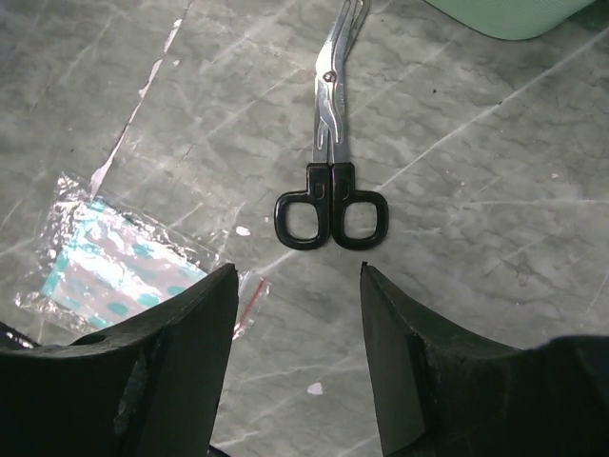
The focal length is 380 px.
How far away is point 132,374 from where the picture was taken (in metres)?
0.063

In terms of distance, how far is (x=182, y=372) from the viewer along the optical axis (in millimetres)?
87

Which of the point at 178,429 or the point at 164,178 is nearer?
the point at 178,429

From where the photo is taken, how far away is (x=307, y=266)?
21.4cm

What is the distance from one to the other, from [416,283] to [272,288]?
8.2cm

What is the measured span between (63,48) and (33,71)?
22 mm

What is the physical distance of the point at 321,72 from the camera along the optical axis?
19.5cm

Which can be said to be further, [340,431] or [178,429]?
[340,431]

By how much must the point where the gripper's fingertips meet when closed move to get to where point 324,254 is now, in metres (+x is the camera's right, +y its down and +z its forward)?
(0.013, -0.003, 0.063)

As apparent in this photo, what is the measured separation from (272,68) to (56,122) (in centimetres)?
12.5

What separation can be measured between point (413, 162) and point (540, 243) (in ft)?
0.276

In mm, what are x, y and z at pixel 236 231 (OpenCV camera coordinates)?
(-43, 3, 213)

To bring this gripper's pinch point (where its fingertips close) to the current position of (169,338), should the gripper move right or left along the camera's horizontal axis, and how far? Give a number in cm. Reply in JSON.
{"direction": "left", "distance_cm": 2.5}

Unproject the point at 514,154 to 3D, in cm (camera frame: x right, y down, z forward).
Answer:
(10.7, -3.8, 19.7)

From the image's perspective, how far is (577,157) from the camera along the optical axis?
0.641 feet

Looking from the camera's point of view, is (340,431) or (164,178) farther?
(340,431)

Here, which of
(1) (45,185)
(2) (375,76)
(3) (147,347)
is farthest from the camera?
(1) (45,185)

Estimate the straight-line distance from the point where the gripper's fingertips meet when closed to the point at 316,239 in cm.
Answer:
6.1

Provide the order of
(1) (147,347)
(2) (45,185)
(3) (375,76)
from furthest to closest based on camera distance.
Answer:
(2) (45,185) > (3) (375,76) > (1) (147,347)

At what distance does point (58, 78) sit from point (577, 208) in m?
0.291

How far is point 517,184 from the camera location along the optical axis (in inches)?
7.86

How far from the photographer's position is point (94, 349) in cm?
6.5

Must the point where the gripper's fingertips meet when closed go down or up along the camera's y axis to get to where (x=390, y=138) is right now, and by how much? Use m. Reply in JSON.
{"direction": "up", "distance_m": 0.065}

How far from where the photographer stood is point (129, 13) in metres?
0.195

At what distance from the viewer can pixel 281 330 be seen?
0.731ft

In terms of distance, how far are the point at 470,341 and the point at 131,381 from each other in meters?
0.064

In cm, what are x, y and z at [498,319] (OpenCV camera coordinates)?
(10.7, 5.3, 21.4)
